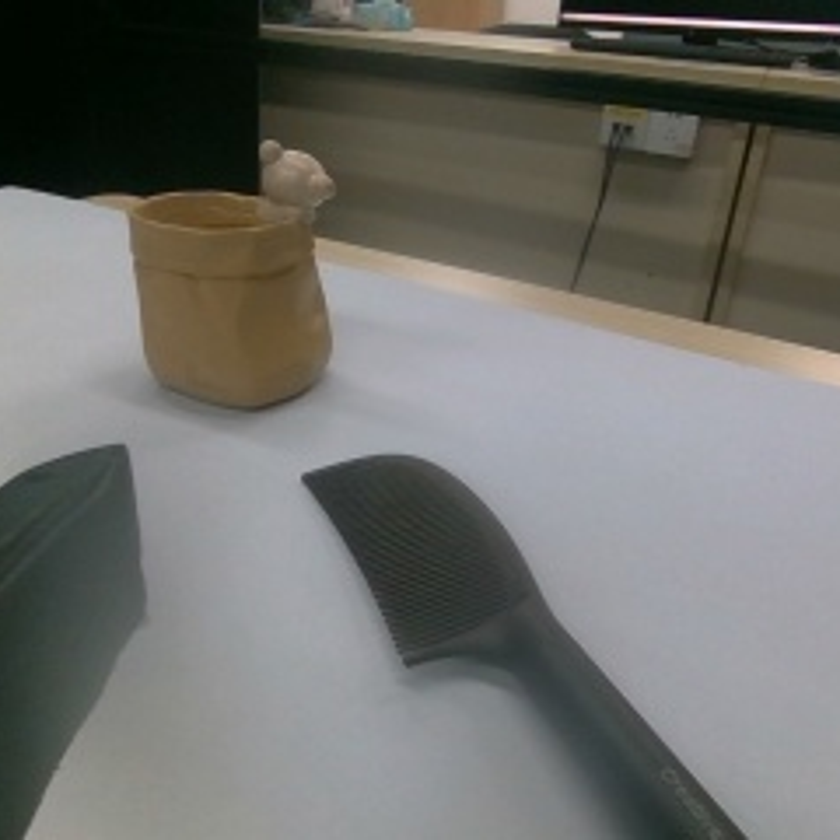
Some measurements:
> Where is the cup located with respect to the camera? Answer as x, y, z in inches, with axes x right, y down, z forward.
[-3.3, -1.8, 12.0]
> In inches, what is the displacement from the camera's optical center to the comb? Use the axes x right, y down, z forward.
[0.2, 1.8, 9.4]
